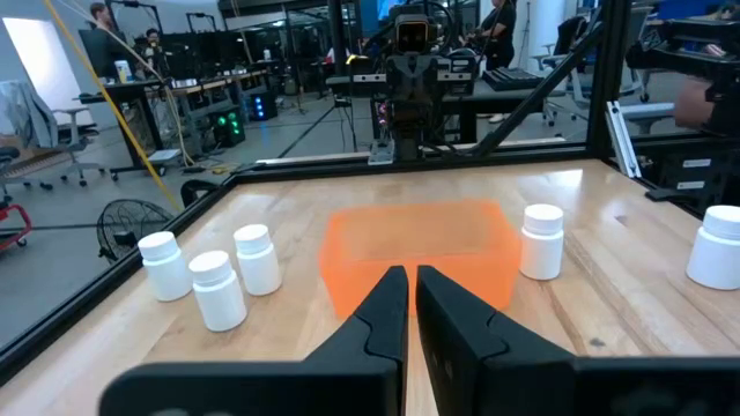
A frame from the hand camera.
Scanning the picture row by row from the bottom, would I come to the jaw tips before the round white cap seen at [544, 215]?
yes
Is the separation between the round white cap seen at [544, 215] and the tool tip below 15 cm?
no
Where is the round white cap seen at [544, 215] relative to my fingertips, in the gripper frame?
right: 15.7 cm, then down: 7.4 cm, then forward: 24.9 cm
